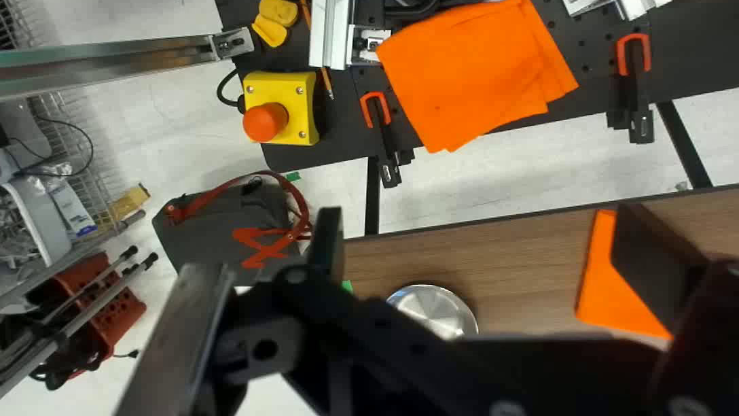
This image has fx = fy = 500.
1. More than 30 cm wide: is that true of the orange towel at 477,70?
No
